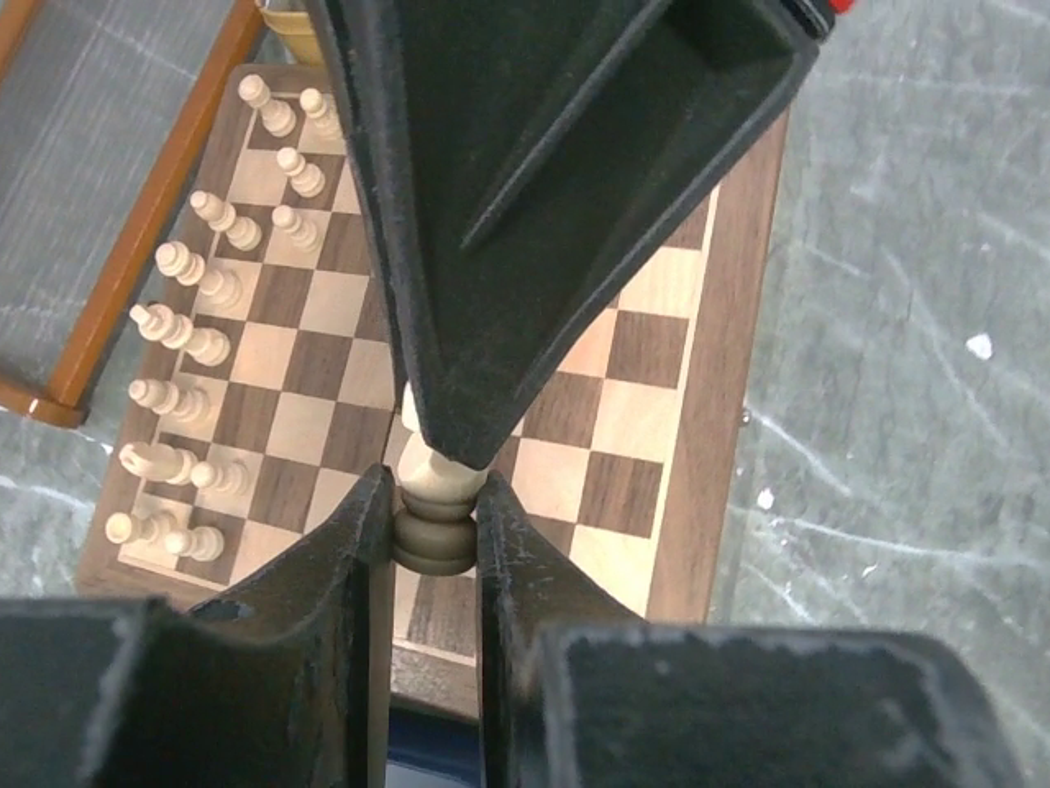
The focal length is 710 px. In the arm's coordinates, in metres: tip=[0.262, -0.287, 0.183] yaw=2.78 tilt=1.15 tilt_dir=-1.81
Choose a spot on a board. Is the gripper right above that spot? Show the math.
Board: at (307, 426)
Going straight down, the gripper lands at: (561, 534)
Error right in the picture ≈ -0.112 m
Error up in the picture ≈ 0.047 m
Picture right, in the arm's axes = (cos(yaw), sin(yaw)) = (cos(2.78), sin(2.78)) = (-0.935, 0.354)
Picture up, in the arm's axes = (-sin(yaw), cos(yaw)) = (-0.354, -0.935)
Move = error right × picture right + error up × picture up = -0.112 × (-0.935, 0.354) + 0.047 × (-0.354, -0.935) = (0.088, -0.084) m
Goal = tip + move = (0.262, -0.287) + (0.088, -0.084) = (0.350, -0.371) m
Length of the move = √(0.088² + (-0.084)²) = 0.122 m
Lined up (within 0.02 m)? 0.122 ≥ 0.02, so no
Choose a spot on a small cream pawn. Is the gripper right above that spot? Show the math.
Small cream pawn: at (196, 542)
Going straight down, the gripper lands at: (561, 534)
Error right in the picture ≈ -0.155 m
Error up in the picture ≈ -0.006 m
Picture right, in the arm's axes = (cos(yaw), sin(yaw)) = (cos(2.78), sin(2.78)) = (-0.935, 0.354)
Picture up, in the arm's axes = (-sin(yaw), cos(yaw)) = (-0.354, -0.935)
Move = error right × picture right + error up × picture up = -0.155 × (-0.935, 0.354) + (-0.006) × (-0.354, -0.935) = (0.147, -0.049) m
Goal = tip + move = (0.262, -0.287) + (0.147, -0.049) = (0.409, -0.336) m
Length of the move = √(0.147² + (-0.049)²) = 0.155 m
Lined up (within 0.02 m)? 0.155 ≥ 0.02, so no
